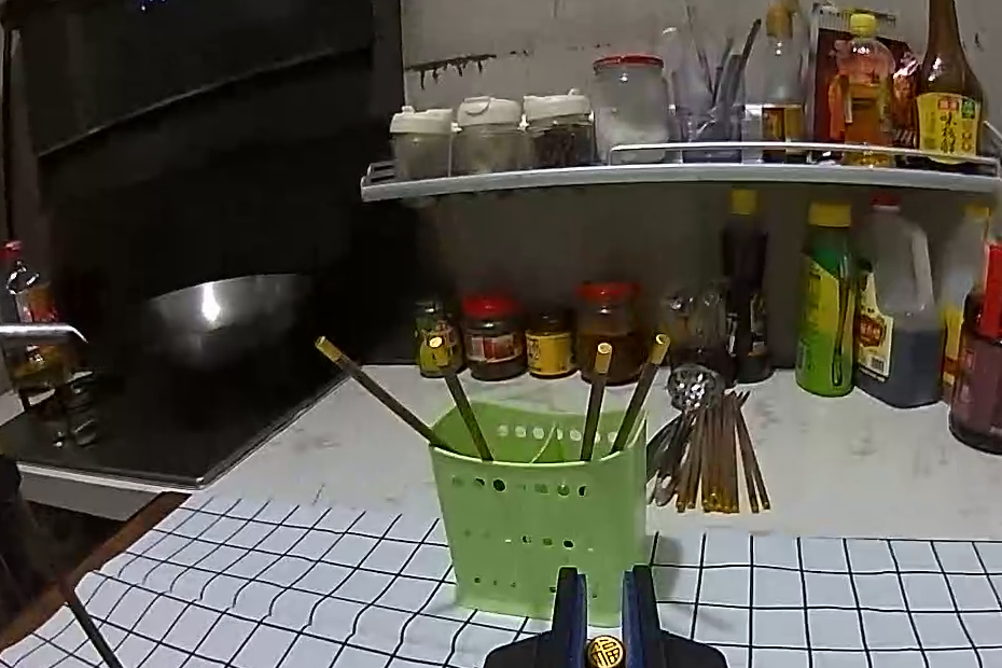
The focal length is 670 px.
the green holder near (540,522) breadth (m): 0.14
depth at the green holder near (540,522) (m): 0.44
